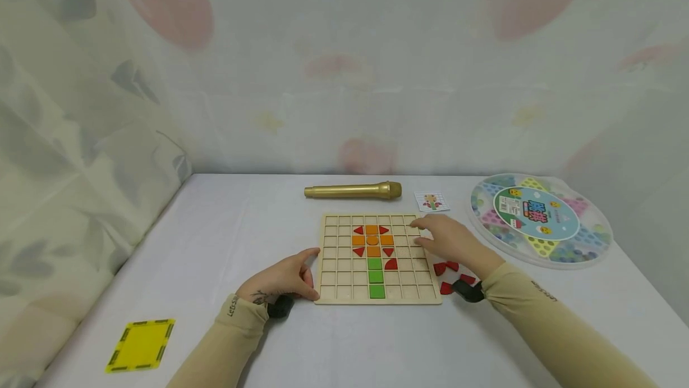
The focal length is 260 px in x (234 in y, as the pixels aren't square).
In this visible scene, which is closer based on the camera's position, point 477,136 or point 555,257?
point 555,257

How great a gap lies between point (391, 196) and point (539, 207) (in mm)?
336

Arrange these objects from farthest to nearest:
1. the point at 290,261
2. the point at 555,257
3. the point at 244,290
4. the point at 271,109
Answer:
the point at 271,109, the point at 555,257, the point at 290,261, the point at 244,290

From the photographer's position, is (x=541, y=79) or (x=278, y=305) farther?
(x=541, y=79)

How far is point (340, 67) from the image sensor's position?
54.6 cm

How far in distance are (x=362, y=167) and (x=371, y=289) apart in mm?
374

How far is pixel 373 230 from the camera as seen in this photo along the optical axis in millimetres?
575

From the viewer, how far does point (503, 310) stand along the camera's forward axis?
0.34 metres

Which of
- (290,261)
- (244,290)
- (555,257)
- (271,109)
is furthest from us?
(271,109)

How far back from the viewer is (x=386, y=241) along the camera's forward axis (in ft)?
1.82

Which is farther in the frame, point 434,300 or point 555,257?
point 555,257

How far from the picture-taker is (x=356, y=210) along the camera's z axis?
629mm

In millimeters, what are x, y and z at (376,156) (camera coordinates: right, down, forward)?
(84, -110, 698)

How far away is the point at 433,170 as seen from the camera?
723 mm

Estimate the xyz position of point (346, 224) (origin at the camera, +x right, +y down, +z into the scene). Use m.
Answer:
(0.004, 0.076, 0.593)

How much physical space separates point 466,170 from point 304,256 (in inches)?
20.53

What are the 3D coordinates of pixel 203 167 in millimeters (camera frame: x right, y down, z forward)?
(-401, -83, 753)

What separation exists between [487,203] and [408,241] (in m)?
0.23

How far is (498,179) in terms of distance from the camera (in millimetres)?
681

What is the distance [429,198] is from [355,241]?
0.770 ft

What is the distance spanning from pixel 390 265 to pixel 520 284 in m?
0.23

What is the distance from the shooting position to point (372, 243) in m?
0.55

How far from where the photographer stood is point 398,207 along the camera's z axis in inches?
24.85
